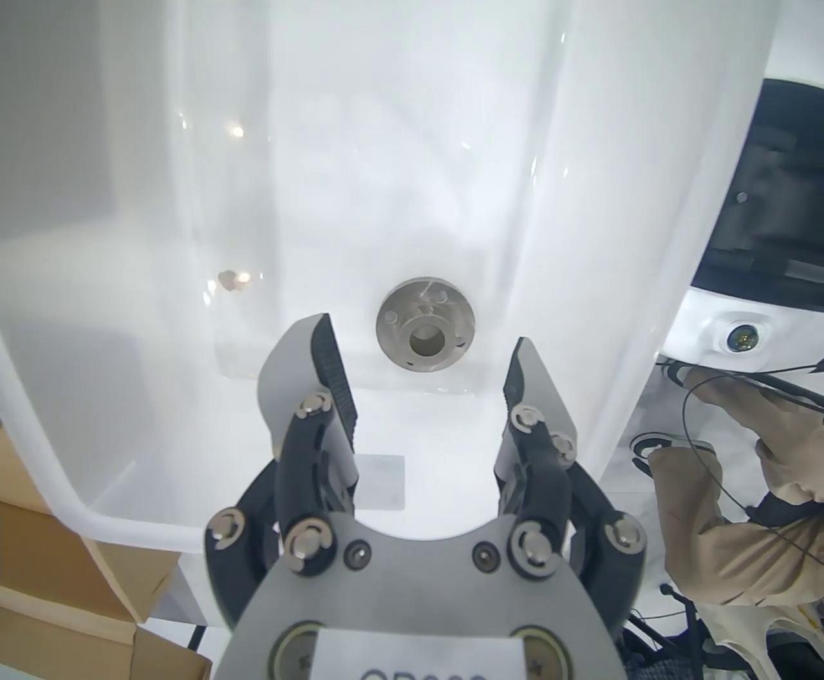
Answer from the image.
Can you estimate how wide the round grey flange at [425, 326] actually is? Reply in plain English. The round grey flange at [425, 326]: about 5.0 cm.
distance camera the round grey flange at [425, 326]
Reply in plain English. It's 15.8 cm away.
